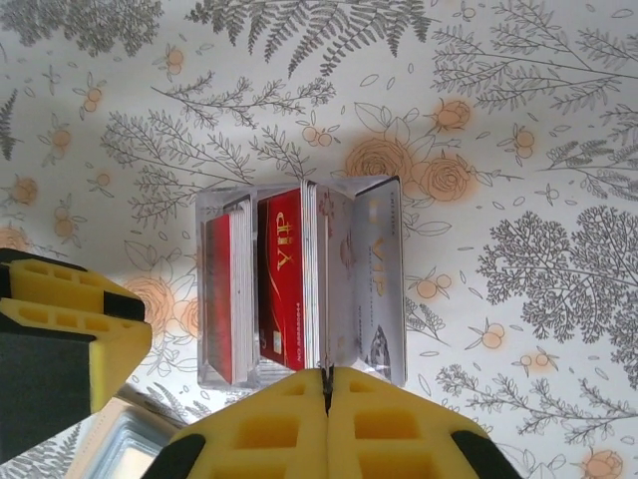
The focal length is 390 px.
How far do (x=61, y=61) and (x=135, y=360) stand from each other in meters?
0.218

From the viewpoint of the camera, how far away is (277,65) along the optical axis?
0.249 meters

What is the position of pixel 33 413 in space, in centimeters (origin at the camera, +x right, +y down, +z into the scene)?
(-11.0, 6.6, 14.7)

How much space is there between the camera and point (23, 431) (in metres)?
0.147

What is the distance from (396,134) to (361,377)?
7.36 inches

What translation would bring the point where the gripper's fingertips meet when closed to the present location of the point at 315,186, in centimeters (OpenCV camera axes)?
(-0.4, -5.7, 6.7)

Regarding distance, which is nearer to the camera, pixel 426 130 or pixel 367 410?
pixel 367 410

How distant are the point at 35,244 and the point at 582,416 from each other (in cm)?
36.1

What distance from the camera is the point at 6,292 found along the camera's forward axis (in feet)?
0.569

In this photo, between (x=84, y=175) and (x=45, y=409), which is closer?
(x=45, y=409)

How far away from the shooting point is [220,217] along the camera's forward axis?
0.674ft

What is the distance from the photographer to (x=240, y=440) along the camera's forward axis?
65 mm

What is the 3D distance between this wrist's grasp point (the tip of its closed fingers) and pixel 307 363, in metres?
0.067

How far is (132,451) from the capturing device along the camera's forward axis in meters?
0.226

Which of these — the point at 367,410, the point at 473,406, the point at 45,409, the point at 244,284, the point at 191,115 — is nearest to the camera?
the point at 367,410

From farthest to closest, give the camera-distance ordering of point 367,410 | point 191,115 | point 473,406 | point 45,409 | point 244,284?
point 191,115
point 473,406
point 244,284
point 45,409
point 367,410

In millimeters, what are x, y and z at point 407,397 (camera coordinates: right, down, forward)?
(16, 30, 74)

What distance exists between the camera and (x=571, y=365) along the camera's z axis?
22.4 cm

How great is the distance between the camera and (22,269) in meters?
0.177

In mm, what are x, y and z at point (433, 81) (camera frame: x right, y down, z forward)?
(69, -97, 239)

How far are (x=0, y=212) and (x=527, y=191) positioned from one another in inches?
13.62

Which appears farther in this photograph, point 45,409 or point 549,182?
point 549,182

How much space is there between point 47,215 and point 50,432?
0.163m

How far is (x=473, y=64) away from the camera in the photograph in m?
0.237

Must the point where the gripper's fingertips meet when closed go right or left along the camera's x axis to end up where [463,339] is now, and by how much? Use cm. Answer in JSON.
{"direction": "right", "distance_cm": 8.3}

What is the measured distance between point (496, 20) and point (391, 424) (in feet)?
0.833

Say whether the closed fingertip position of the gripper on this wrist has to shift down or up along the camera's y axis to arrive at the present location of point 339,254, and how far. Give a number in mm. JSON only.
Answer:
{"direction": "up", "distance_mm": 28}
